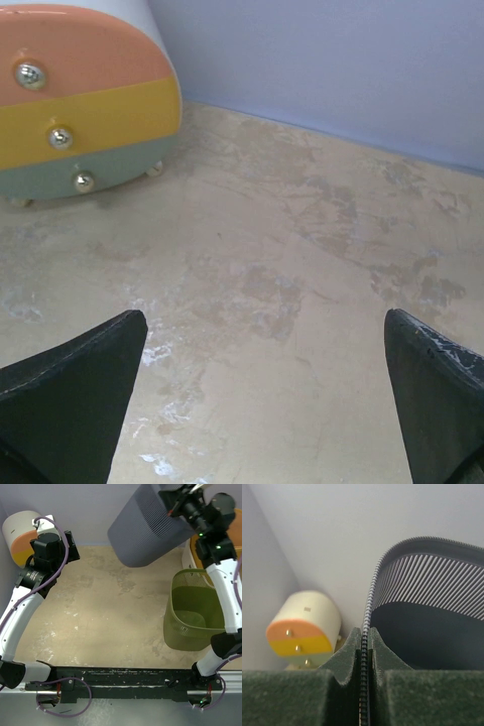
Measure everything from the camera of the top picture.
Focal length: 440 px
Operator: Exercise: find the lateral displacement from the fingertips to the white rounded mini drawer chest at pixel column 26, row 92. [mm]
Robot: left 204
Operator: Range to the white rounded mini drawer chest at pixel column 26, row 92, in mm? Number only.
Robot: 346
